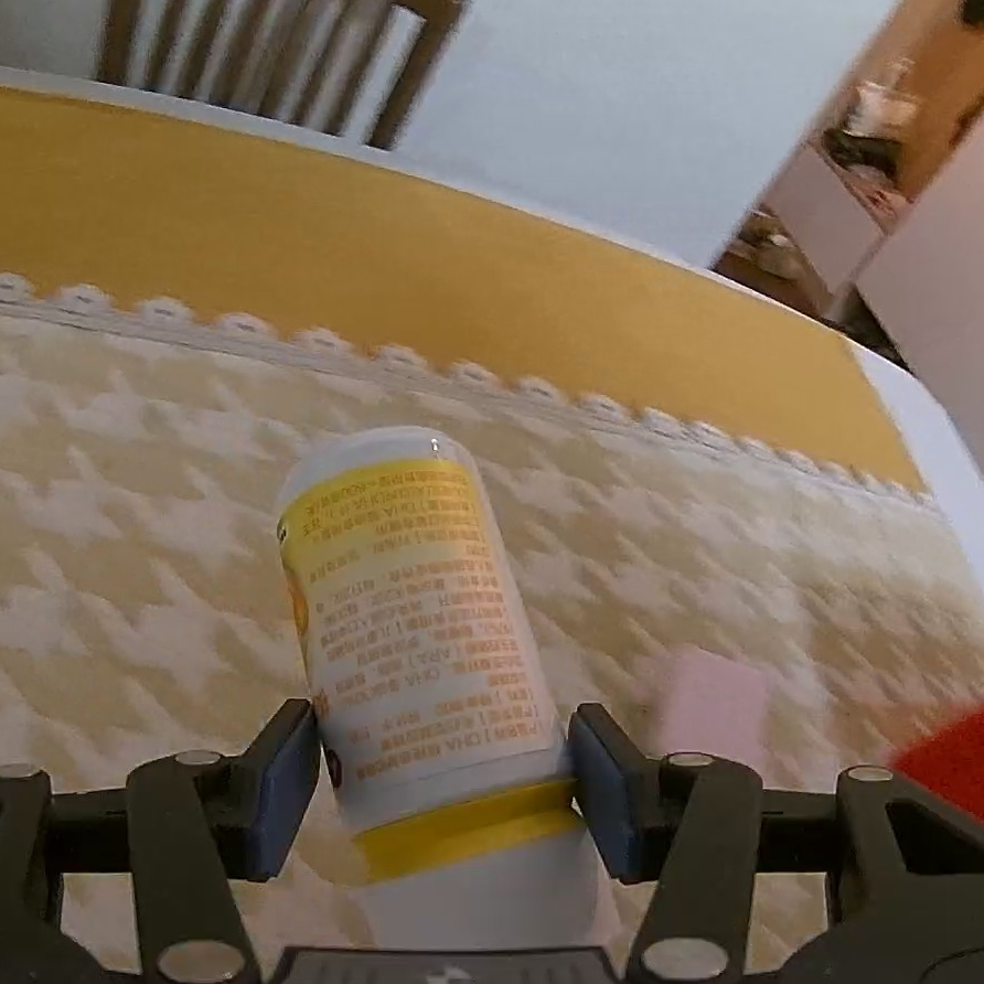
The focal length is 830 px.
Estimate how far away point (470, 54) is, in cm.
102.3
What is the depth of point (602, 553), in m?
0.340
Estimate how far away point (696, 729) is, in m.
0.282
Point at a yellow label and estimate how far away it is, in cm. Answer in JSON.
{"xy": [425, 674], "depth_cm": 13.0}
